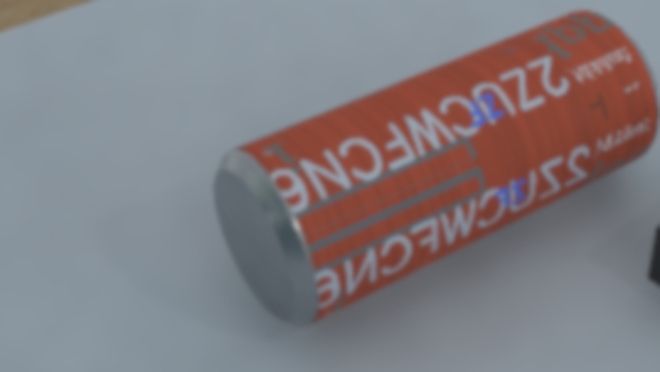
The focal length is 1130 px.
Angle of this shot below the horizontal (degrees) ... 40
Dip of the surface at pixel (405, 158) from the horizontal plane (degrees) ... 35
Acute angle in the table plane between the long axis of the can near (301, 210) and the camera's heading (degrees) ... 61
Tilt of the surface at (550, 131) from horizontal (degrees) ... 58
